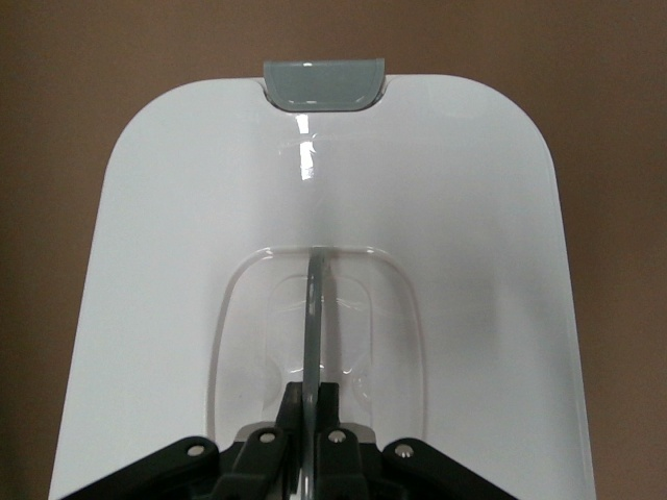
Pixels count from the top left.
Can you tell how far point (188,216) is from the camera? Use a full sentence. The distance from the camera to point (188,216) is 20.4 centimeters.
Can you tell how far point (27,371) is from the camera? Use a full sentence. The distance from the camera to point (27,371) is 38.2 centimeters.
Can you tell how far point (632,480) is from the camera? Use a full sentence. The distance from the camera to point (632,480) is 41.2 centimeters.
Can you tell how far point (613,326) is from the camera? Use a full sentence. The distance from the camera to point (613,326) is 38.7 centimeters.
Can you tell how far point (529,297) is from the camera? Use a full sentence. The distance from the camera to point (529,297) is 18.6 centimeters.
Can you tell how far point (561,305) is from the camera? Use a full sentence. The distance from the camera to point (561,305) is 18.2 centimeters.
